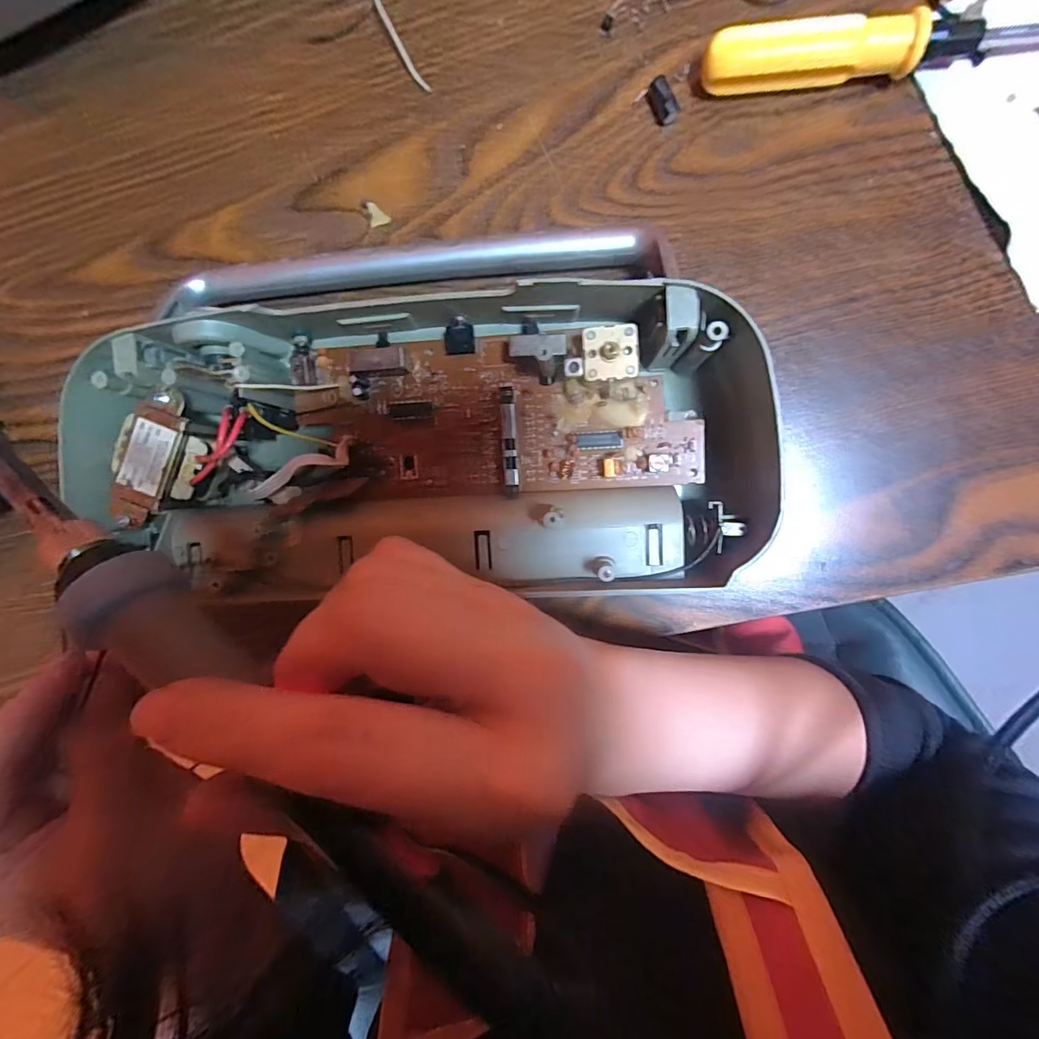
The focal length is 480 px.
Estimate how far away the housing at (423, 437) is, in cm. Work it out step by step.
Edge pixels: (58, 423), (779, 405)
True span ~ 31.2 cm
Span in the image = sqrt((779 - 58)**2 + (423 - 405)**2) = 721 px
Depth = focal length * true span / span in the image = 480 * 31.2 / 721 = 20.8 cm
